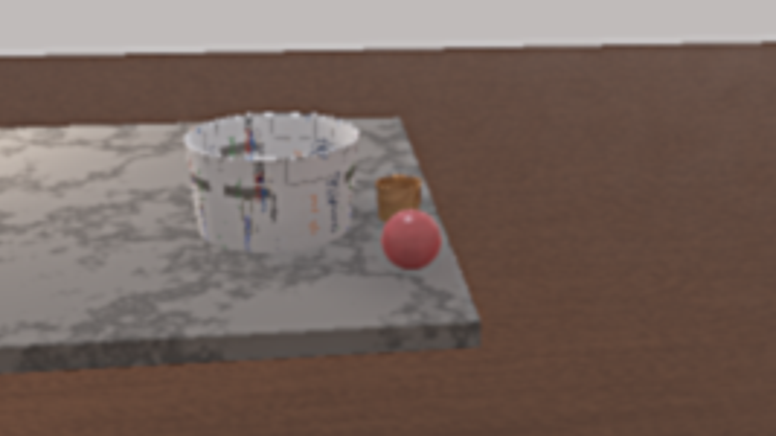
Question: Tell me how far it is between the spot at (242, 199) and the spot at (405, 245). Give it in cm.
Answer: ~20.2 cm

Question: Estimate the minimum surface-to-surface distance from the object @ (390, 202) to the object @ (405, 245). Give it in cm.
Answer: ~10.2 cm

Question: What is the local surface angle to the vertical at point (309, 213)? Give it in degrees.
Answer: ~6°

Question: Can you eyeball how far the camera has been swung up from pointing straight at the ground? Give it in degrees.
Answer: ~70°

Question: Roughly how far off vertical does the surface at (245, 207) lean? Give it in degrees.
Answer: ~6°

